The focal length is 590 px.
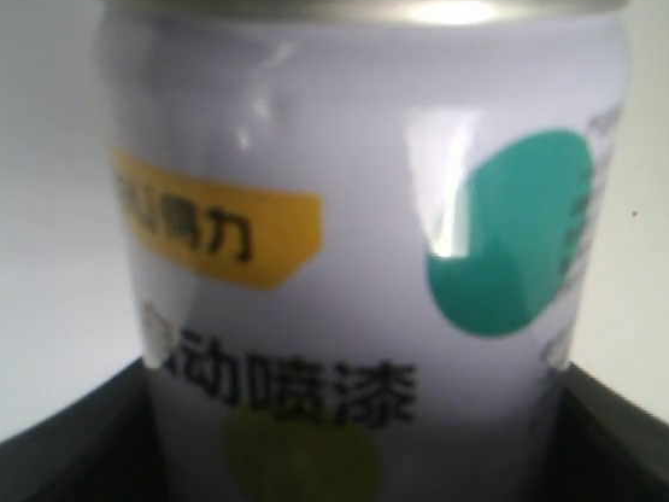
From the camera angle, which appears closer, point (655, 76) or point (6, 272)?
point (6, 272)

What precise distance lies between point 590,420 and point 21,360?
19.2cm

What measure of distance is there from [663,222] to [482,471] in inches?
13.65

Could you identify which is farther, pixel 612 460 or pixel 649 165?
pixel 649 165

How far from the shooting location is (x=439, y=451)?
7.3 cm

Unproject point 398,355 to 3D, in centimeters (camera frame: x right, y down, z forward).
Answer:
(0.7, 1.2, 6.8)

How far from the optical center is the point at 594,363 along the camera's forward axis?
0.336 meters

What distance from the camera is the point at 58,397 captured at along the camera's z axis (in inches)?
8.44

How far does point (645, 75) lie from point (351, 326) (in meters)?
0.355

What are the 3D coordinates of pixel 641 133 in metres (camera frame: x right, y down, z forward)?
(0.182, -0.070, 0.350)

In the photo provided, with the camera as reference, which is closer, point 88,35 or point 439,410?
point 439,410

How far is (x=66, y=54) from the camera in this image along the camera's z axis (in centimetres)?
21.2

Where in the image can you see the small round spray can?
(357, 274)

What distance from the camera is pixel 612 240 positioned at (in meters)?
0.340

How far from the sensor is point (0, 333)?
20.6 cm

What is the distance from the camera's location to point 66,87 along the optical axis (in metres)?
0.213

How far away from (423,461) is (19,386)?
18.2 centimetres

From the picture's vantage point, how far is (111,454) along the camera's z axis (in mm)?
78
